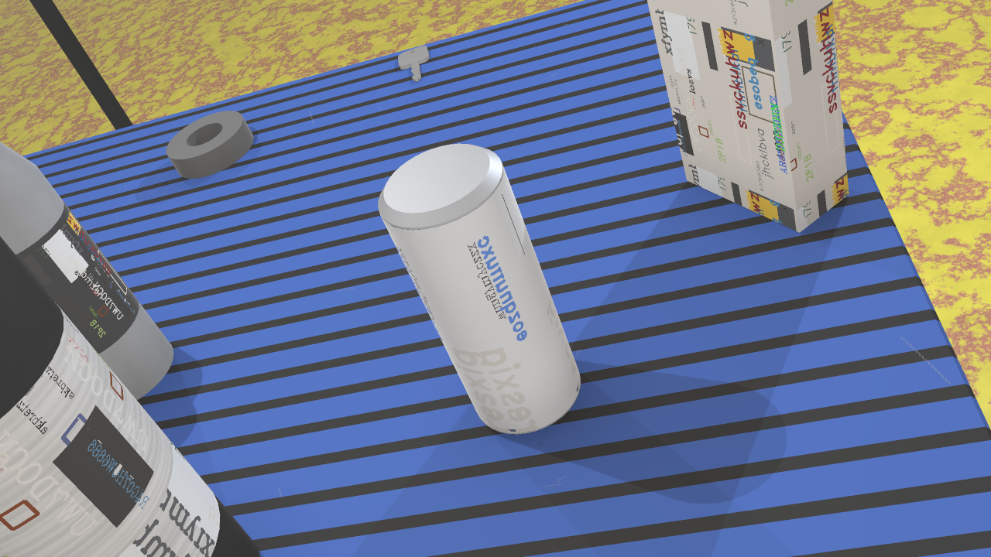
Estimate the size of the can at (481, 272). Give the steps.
Real size ≈ 13.8 cm
Opposite edges: (423, 152), (554, 421)
Size in the image = √((554 − 423)² + (421 − 152)²) = 299 px
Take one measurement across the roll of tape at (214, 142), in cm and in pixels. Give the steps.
Real size ≈ 6.4 cm
Opposite edges: (174, 165), (246, 124)
Size in the image = √((246 − 174)² + (165 − 124)²) = 83 px
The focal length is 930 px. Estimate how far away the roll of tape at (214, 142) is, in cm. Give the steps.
Distance = focal length × real size ÷ size in the image = 930 × 6.4 ÷ 83 = 71.7 cm
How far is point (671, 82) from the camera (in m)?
0.495
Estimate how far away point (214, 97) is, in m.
2.777
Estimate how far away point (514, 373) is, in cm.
40.6
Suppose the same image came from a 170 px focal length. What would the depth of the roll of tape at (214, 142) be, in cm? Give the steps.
Distance = focal length × real size ÷ size in the image = 170 × 6.4 ÷ 83 = 13.1 cm
